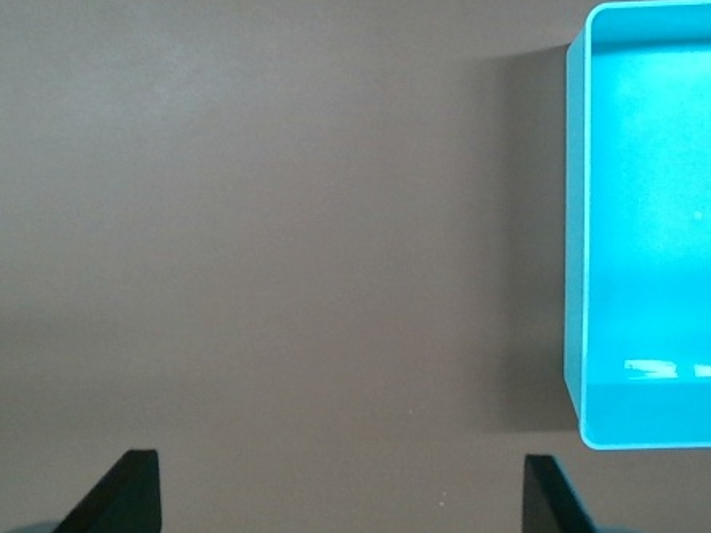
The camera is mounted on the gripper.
What is the depth value of the point at (665,213) (m)? Leave out the unit.
Answer:
0.513
Less than 0.8 meters between the lens and the point at (154,132)? Answer yes or no.
Answer:
yes
What's the distance from my viewpoint to the point at (306,464) (m)? Leave out the unit.
Answer:
0.594
